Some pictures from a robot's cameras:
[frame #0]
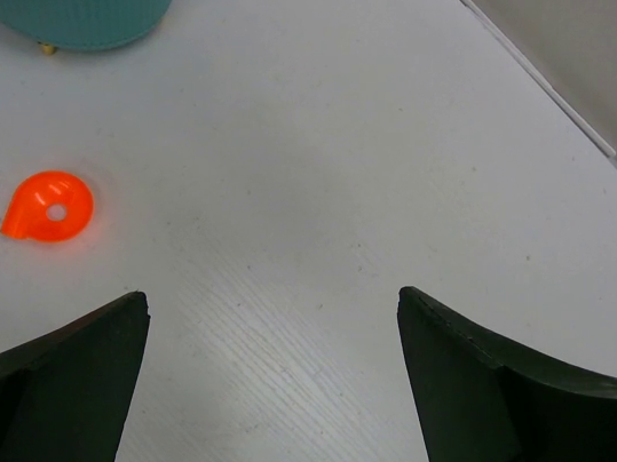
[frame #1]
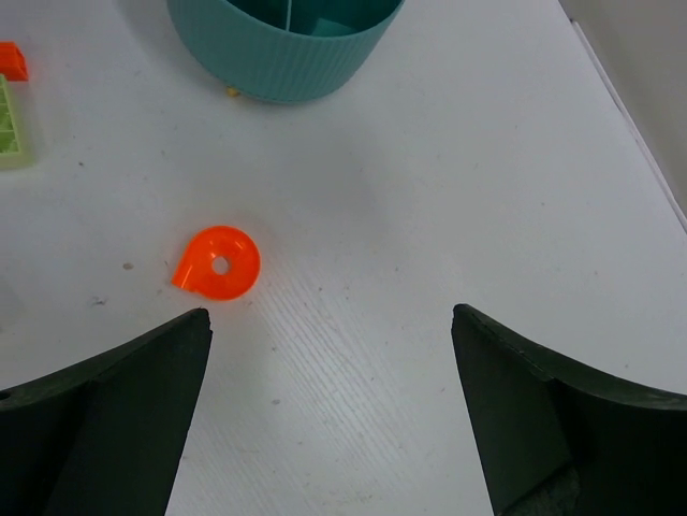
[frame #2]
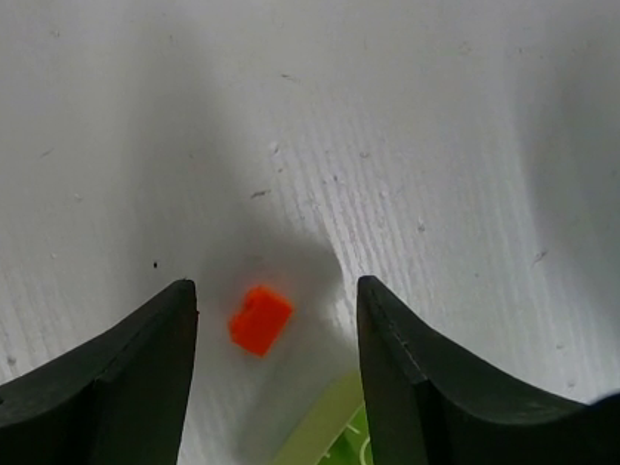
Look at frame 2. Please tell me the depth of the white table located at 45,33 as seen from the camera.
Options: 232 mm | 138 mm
138 mm
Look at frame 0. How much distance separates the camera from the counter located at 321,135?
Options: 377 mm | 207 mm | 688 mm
377 mm
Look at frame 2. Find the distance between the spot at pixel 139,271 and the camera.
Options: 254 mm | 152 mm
152 mm
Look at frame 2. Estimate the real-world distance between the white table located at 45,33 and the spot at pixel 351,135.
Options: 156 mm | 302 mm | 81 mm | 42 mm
81 mm
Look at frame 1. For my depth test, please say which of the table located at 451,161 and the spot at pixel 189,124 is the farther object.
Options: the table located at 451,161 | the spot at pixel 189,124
the table located at 451,161
